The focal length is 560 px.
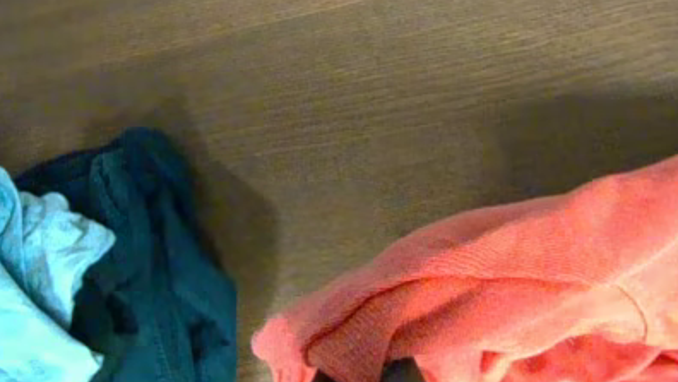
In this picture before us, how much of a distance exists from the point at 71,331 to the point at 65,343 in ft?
0.081

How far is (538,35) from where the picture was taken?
14.77 inches

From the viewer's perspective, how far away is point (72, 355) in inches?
13.41

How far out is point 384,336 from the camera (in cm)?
8.9

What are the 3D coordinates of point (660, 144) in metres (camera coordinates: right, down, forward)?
(0.210, -0.030, 0.348)

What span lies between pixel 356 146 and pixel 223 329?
15.3 centimetres

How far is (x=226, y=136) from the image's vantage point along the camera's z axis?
42.6cm

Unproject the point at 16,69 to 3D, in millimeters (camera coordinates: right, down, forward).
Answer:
(-272, -103, 481)

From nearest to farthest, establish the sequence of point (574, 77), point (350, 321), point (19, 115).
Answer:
point (350, 321), point (574, 77), point (19, 115)

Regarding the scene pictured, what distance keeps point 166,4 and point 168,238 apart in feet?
0.638

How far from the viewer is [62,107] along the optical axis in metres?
0.465

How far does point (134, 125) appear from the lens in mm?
446

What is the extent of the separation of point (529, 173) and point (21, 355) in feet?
1.091

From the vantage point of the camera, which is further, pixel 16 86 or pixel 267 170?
pixel 16 86

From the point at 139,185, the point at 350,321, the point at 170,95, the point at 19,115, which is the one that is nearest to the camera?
the point at 350,321

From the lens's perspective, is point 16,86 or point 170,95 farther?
point 16,86

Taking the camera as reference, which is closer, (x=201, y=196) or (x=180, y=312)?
(x=180, y=312)

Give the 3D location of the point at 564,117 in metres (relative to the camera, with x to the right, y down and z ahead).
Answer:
(0.153, -0.050, 0.365)

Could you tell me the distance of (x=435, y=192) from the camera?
1.252 feet

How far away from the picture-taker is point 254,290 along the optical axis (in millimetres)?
407

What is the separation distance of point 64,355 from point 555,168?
32.5cm

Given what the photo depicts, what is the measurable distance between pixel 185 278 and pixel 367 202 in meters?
0.132

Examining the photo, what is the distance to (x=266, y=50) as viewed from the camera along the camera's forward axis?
0.426m
